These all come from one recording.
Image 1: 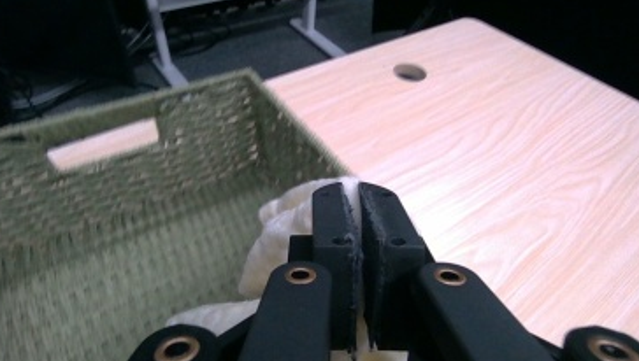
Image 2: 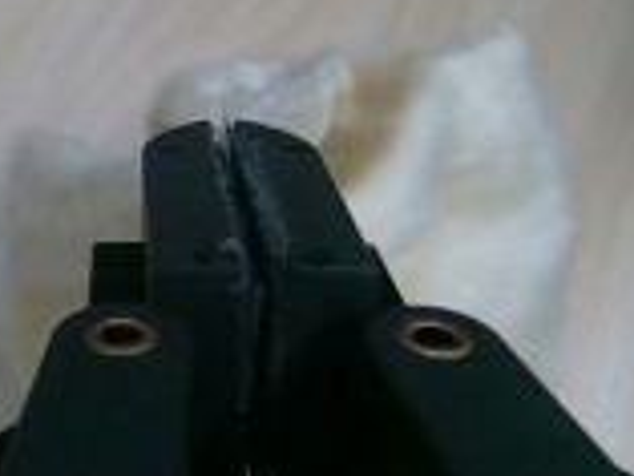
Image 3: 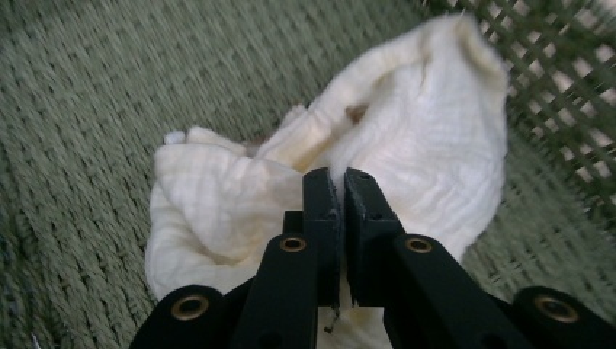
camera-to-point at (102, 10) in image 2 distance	24.8 centimeters
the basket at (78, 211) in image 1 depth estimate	32.8 centimeters
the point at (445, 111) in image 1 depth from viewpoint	51.2 centimeters
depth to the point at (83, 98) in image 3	18.6 centimeters
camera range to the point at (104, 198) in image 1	33.5 centimeters
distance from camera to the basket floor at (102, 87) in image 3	18.7 centimeters
